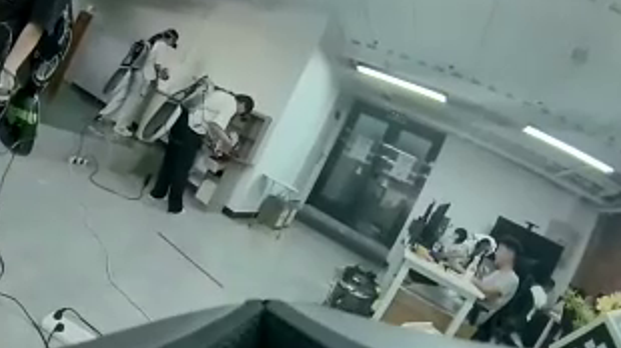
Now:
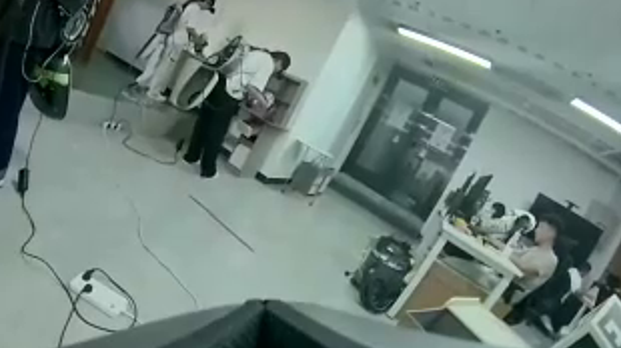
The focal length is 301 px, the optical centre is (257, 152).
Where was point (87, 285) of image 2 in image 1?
[58, 324]
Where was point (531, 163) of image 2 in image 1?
[490, 188]
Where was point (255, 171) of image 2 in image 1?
[222, 205]
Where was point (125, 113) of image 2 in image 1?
[91, 147]
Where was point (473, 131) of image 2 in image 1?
[433, 159]
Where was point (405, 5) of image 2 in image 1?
[364, 43]
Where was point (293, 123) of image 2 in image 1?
[258, 157]
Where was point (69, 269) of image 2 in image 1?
[40, 307]
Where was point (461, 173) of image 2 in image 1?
[422, 201]
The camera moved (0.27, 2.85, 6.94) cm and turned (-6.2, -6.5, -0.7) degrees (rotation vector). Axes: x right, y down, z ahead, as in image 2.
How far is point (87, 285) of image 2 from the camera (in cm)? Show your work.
Same point in image 1: (58, 324)
Lens distortion: too large to triangulate
Depth ≈ 100.2 cm
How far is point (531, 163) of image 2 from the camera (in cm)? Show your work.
Same point in image 1: (490, 188)
Lens distortion: too large to triangulate
Depth ≈ 344.9 cm
